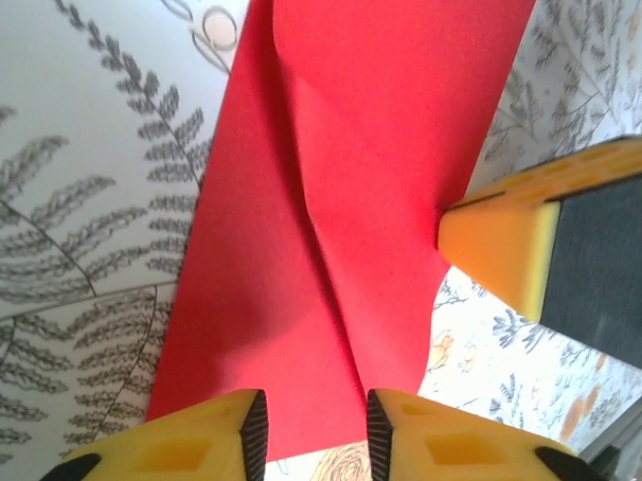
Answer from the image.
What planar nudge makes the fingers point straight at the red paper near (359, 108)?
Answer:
right by 11 mm, up by 59 mm
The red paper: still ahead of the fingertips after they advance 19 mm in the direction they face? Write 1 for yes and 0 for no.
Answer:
1
